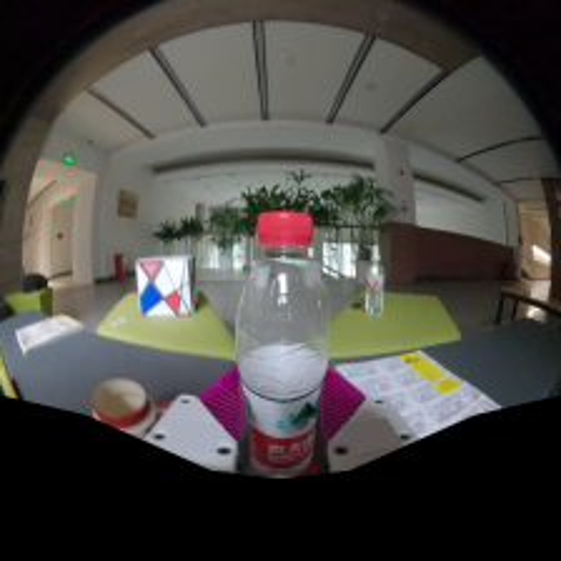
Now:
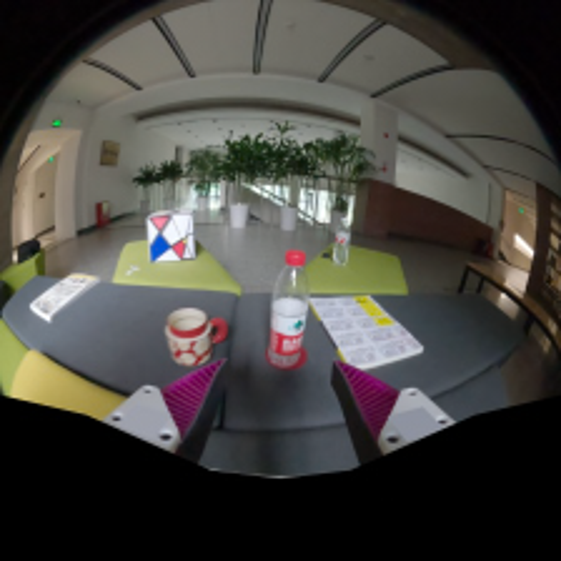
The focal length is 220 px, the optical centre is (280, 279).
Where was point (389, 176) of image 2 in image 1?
[410, 216]
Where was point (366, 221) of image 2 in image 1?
[393, 268]
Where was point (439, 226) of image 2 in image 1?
[464, 260]
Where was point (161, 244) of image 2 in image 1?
[152, 294]
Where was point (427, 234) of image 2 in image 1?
[453, 271]
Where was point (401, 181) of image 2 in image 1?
[422, 221]
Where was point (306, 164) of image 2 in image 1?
[326, 213]
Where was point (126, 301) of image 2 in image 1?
[97, 356]
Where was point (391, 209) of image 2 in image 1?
[417, 251]
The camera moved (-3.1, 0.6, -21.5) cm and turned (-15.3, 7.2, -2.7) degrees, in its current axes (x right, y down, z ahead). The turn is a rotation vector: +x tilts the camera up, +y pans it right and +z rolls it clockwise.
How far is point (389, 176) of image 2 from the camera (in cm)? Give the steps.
Match in image 1: (410, 216)
Lens distortion: too large to triangulate
Depth ≈ 371.3 cm
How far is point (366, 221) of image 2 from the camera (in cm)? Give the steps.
Match in image 1: (393, 268)
Lens distortion: too large to triangulate
Depth ≈ 411.0 cm
